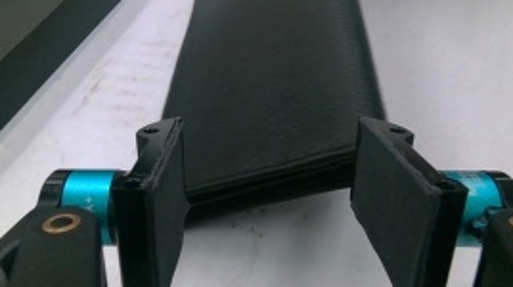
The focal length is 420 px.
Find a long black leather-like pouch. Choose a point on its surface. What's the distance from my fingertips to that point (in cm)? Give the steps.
Where the fingertips would meet: at (271, 170), depth ≈ 11.2 cm
Long black leather-like pouch: at (270, 94), depth ≈ 17.2 cm
Forward = object depth - fingertip depth = 17.2 - 11.2 = 6.0 cm
Right of the fingertips ≈ 0.5 cm
Down from the fingertips ≈ -2.8 cm
Straight-line distance = sqrt(forward^2 + right^2 + down^2) = sqrt(6.0^2 + 0.5^2 + (-2.8)^2) = 6.6 cm
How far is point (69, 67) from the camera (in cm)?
25.3
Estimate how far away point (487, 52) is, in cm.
21.8
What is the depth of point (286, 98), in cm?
16.7
